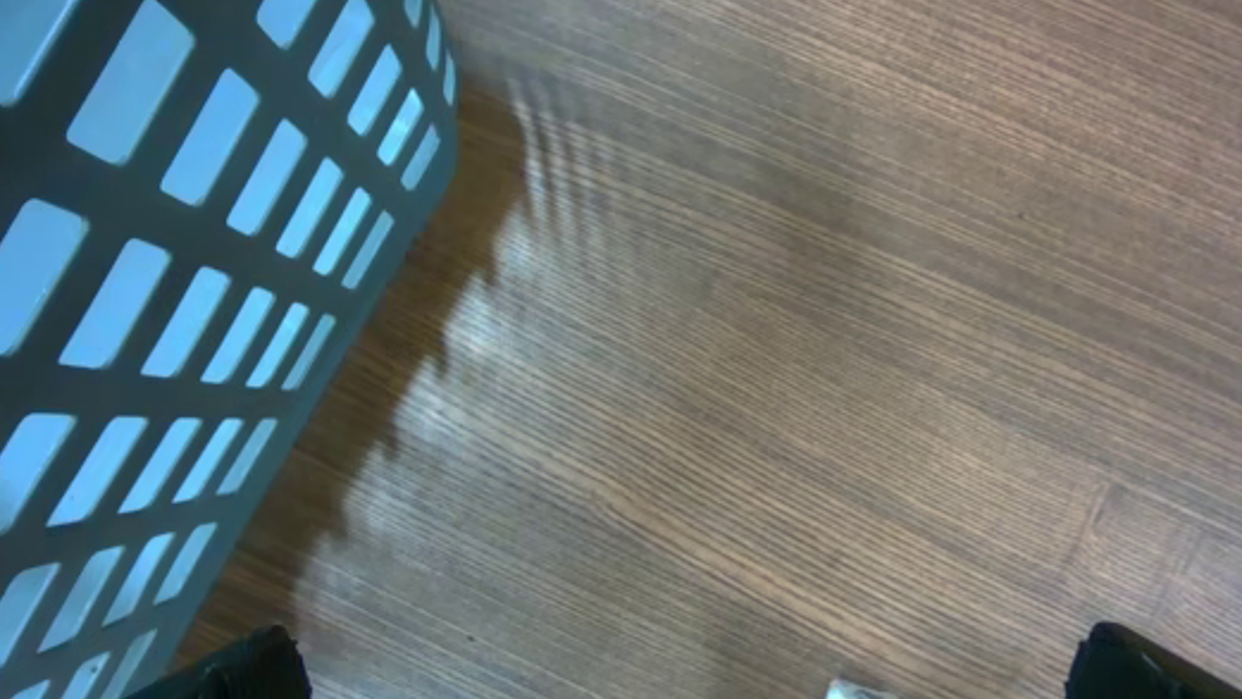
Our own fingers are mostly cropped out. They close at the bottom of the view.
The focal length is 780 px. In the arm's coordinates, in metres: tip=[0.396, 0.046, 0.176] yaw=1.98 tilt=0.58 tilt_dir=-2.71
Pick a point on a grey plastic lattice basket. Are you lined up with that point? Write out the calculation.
Grey plastic lattice basket: at (191, 110)
Spot straight below the gripper: (695, 554)
Gap right in the image ≈ -0.091 m
Gap up in the image ≈ 0.090 m
Image right, in the arm's axes = (cos(yaw), sin(yaw)) = (cos(1.98), sin(1.98)) = (-0.398, 0.917)
Image up, in the arm's axes = (-sin(yaw), cos(yaw)) = (-0.917, -0.398)
Move = gap right × image right + gap up × image up = -0.091 × (-0.398, 0.917) + 0.090 × (-0.917, -0.398) = (-0.046, -0.119) m
Target = tip + move = (0.396, 0.046) + (-0.046, -0.119) = (0.350, -0.073) m
Distance to move = √((-0.046)² + (-0.119)²) = 0.128 m
Lined up (within 0.02 m)? 0.128 ≥ 0.02, so no
